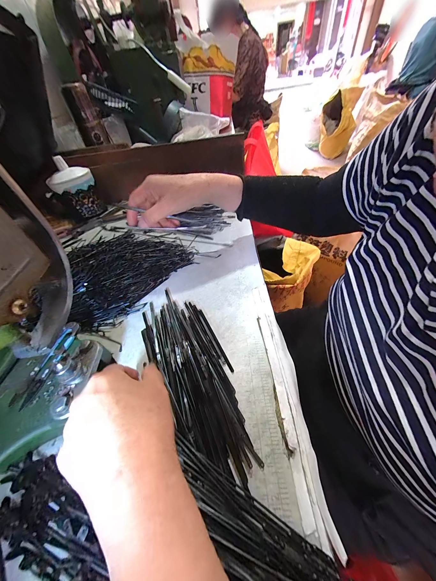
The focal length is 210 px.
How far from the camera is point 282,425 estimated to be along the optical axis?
0.196 meters

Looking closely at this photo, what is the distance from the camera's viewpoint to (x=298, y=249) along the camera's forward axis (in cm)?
75.2

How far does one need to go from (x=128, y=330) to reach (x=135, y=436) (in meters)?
0.181

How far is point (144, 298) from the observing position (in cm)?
32.7

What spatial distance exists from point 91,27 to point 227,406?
4.114ft

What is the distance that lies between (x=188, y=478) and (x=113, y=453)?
0.300 ft

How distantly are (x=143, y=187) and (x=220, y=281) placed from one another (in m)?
0.177

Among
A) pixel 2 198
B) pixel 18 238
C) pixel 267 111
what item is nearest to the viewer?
pixel 18 238

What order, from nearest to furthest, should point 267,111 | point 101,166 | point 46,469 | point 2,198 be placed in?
point 2,198 < point 46,469 < point 101,166 < point 267,111

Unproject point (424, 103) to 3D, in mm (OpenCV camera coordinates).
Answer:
(165, -150, 167)

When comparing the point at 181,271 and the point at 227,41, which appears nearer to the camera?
the point at 181,271

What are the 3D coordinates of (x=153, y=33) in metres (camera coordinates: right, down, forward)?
(-0.269, -1.070, 0.869)

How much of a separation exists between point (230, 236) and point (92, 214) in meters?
0.355

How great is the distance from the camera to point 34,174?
46.2 cm

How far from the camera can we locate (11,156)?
0.419m

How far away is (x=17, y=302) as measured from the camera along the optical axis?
0.445 feet

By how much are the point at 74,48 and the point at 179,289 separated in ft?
3.317

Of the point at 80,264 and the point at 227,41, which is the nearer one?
the point at 80,264

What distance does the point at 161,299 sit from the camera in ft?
1.057

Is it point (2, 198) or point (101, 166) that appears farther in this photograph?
point (101, 166)

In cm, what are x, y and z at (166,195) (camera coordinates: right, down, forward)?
(-7.2, -13.2, 29.2)

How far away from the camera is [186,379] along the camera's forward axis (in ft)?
0.762

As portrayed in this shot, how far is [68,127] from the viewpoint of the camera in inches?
25.80
